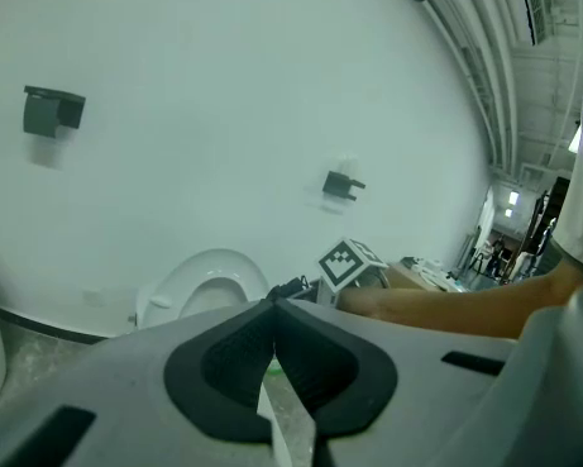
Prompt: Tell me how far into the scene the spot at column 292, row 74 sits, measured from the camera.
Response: About 0.574 metres.

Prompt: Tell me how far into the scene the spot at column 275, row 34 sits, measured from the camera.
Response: About 0.471 metres.

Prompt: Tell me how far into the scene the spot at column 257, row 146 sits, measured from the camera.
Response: About 0.639 metres.

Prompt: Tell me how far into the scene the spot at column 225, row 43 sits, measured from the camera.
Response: About 0.419 metres.

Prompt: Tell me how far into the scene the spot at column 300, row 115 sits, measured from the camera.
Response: About 0.665 metres.

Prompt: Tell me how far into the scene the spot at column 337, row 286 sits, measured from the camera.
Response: About 0.269 metres.

